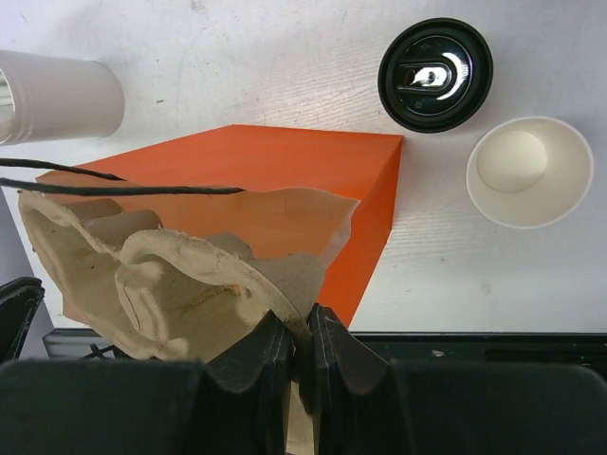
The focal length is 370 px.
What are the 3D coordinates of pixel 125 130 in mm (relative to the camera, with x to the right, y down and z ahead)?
(-253, -138, 533)

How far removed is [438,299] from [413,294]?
2.9 centimetres

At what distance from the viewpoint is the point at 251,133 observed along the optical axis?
42.2 centimetres

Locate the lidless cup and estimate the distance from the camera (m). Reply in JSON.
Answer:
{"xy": [529, 171], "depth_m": 0.358}

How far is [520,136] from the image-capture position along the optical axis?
35.2 centimetres

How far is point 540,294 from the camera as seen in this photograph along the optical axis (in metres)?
0.404

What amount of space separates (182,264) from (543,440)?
0.127 metres

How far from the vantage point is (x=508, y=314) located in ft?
1.387

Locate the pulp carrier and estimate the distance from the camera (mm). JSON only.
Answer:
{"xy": [179, 285], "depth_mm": 163}

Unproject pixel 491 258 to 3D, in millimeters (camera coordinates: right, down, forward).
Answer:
(210, 36, 411)

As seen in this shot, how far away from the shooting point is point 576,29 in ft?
1.078

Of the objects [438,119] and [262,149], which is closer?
[438,119]

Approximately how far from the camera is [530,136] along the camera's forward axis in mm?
350

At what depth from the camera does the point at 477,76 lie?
27.9cm

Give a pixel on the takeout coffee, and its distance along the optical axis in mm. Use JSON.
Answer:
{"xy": [435, 74], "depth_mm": 289}

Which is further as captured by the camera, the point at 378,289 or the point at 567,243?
the point at 378,289

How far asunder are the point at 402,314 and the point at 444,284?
66mm

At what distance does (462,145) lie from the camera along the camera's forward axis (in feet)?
1.272

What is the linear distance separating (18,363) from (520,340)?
510 millimetres

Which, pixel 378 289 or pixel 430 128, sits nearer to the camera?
pixel 430 128
